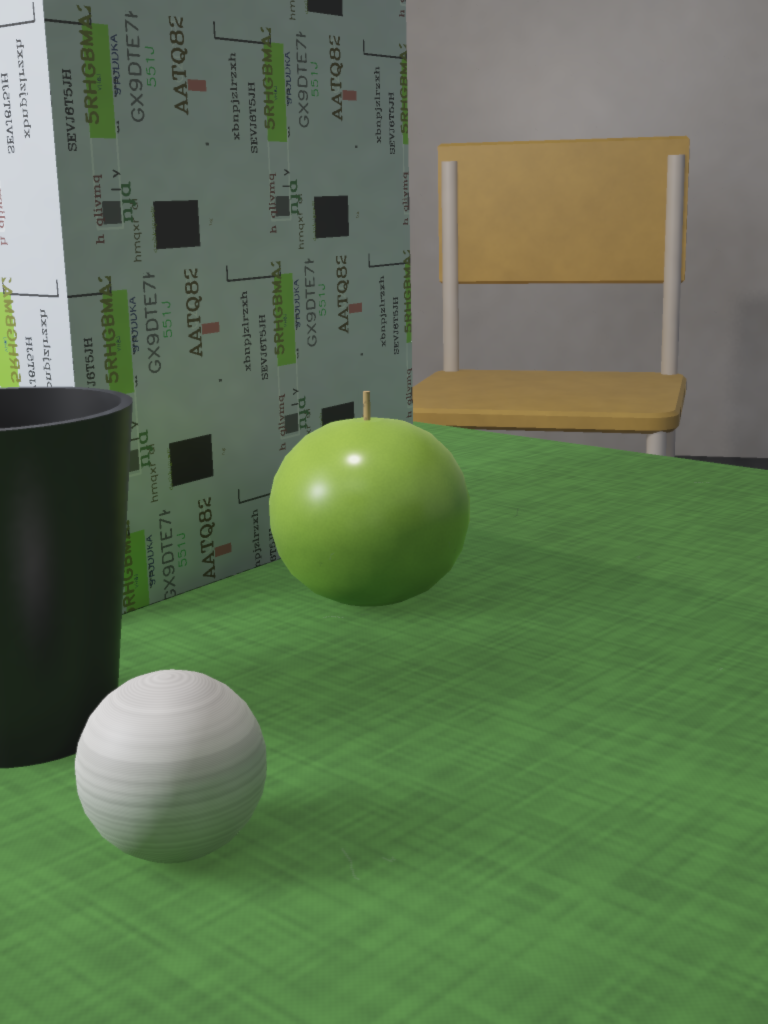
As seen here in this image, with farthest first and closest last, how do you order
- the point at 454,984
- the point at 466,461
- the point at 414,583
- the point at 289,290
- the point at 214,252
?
1. the point at 466,461
2. the point at 289,290
3. the point at 214,252
4. the point at 414,583
5. the point at 454,984

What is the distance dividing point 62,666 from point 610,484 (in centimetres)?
36.7

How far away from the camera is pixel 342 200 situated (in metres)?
0.521

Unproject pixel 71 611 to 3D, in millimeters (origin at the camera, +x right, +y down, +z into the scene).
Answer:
(-81, 26, 330)

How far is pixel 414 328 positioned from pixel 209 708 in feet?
11.805

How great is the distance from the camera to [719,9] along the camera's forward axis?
339.4 cm

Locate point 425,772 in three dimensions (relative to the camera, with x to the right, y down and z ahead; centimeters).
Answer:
(1.1, 6.8, 32.9)

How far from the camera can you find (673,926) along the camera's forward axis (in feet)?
0.847

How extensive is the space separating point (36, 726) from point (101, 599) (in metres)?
0.037

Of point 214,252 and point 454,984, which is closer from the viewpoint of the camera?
point 454,984

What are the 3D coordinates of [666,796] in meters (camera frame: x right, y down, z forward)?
(0.070, 0.070, 0.313)

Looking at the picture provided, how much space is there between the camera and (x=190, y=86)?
17.63 inches

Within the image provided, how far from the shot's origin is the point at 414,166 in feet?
12.148

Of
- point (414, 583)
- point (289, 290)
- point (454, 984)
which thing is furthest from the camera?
point (289, 290)

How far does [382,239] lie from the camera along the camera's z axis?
54.5cm

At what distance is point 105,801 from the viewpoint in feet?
0.884

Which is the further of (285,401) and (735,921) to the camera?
(285,401)

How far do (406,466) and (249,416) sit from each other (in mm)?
91

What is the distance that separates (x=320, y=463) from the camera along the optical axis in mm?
433

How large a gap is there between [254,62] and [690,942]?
1.153 feet

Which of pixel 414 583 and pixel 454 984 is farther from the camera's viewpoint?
pixel 414 583

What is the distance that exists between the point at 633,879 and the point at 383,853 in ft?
0.184

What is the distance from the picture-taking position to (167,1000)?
23.8 cm
